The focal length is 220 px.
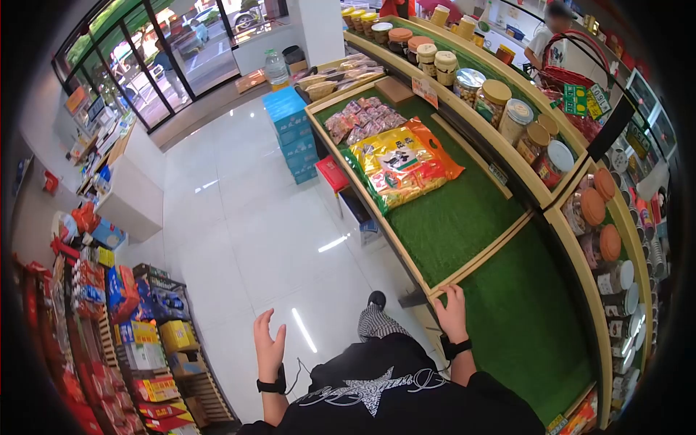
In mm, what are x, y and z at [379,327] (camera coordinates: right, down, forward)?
(122, 412, 721)

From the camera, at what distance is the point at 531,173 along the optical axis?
43.9 centimetres

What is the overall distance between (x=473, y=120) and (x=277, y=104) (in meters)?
1.160

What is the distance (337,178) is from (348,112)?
0.381 meters

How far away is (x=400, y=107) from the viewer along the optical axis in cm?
110.3

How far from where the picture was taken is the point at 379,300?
1304mm

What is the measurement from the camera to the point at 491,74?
1.990 feet

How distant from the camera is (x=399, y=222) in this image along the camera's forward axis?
895mm

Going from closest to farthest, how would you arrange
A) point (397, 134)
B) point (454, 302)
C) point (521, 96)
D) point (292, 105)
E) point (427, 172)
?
point (454, 302), point (521, 96), point (427, 172), point (397, 134), point (292, 105)

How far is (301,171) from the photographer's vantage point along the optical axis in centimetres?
164.7

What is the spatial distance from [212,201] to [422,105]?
5.940ft

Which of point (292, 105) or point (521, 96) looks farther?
point (292, 105)

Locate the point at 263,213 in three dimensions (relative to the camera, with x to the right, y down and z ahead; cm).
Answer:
(-65.9, 0.2, 168.9)

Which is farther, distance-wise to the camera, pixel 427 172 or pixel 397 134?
pixel 397 134

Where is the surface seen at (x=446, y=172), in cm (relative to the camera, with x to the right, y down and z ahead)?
(44.4, -18.0, 89.7)

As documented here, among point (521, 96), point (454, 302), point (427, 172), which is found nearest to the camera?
point (454, 302)

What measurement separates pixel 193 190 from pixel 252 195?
2.132 ft

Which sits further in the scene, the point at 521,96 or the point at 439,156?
the point at 439,156

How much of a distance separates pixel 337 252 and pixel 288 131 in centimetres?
88.2

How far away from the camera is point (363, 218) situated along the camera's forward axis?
3.899 ft

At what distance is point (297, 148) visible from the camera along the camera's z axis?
1.431 meters

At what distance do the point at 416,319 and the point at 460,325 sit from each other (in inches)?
32.24

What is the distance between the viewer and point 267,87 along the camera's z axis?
278.6cm
